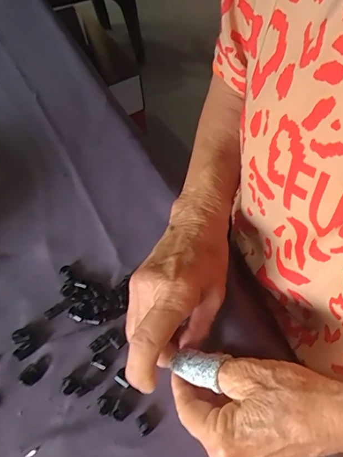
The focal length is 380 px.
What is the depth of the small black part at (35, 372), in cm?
29.9
